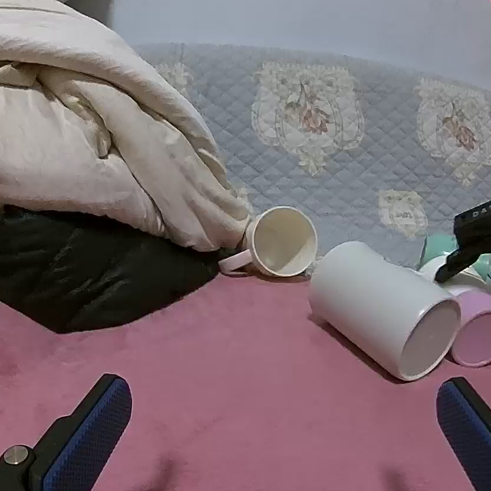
Width of the plain white mug please. Report lengths in m. Answer: I'd estimate 0.074 m.
Distance of the quilted backrest at pixel column 342, row 127 relative to the plain white mug at pixel column 386, row 310, in m? Answer: I'd say 0.426 m.
Estimate how far from the lens the plain white mug is. Report lengths in m. Answer: It's about 0.253 m away.
